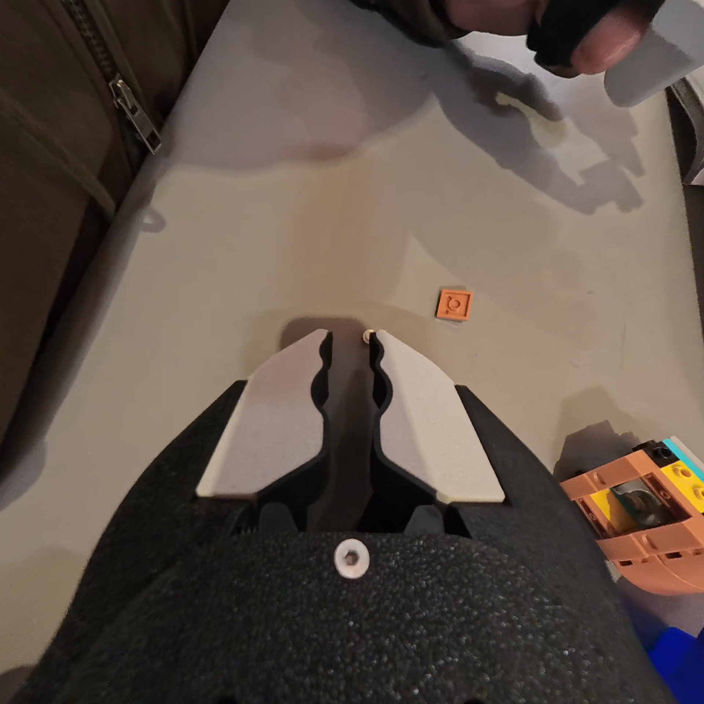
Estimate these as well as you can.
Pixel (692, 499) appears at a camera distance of 11 cm.
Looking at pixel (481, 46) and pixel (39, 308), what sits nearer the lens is pixel (39, 308).
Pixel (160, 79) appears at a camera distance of 18 cm.
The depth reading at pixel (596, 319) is 16 cm.
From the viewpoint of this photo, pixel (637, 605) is 14 cm away.
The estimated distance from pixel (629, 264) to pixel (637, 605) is 17 cm.
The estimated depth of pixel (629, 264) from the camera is 17 cm.
